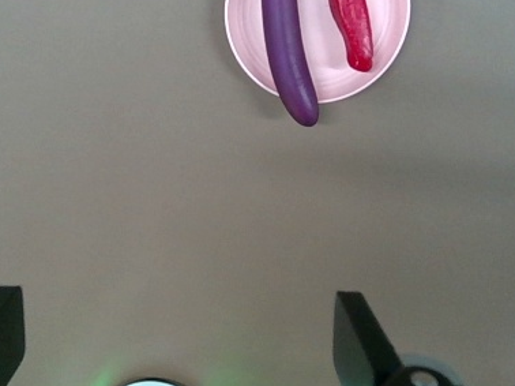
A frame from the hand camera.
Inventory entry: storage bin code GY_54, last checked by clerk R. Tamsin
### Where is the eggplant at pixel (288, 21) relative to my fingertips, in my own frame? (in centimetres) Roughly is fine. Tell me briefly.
Should be 9 centimeters right, 13 centimeters up and 38 centimeters forward.

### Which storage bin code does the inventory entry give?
GY_54

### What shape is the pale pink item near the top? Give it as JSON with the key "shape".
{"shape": "round"}

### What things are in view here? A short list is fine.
pink plate, purple eggplant, red elongated item, black gripper fingers

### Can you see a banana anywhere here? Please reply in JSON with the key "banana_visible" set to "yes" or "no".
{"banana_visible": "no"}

